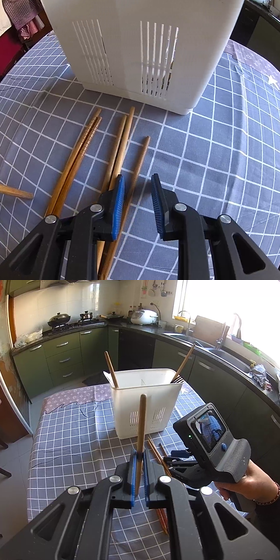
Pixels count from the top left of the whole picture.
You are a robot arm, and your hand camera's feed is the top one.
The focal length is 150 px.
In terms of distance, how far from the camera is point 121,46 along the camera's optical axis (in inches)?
3.63

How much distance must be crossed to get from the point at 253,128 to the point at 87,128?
0.647 ft

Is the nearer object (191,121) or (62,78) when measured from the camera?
(191,121)

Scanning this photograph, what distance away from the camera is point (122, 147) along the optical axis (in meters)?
0.137

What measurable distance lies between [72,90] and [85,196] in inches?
5.17

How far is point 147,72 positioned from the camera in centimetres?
11.1

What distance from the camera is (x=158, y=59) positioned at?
0.094m

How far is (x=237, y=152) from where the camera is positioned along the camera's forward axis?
13.6 centimetres

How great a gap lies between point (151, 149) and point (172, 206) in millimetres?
65

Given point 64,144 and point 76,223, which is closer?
point 76,223

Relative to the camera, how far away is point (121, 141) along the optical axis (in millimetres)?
142

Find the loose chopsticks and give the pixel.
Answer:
(114, 154)

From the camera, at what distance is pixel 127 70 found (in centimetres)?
11.6

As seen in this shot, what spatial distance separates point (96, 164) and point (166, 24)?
12.7 centimetres

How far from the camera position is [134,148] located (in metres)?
0.140

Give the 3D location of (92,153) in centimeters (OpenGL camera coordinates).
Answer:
(-4.6, -1.3, -13.9)

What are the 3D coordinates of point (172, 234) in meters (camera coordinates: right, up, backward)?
(0.017, -0.050, -0.067)

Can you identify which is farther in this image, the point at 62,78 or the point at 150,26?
the point at 62,78
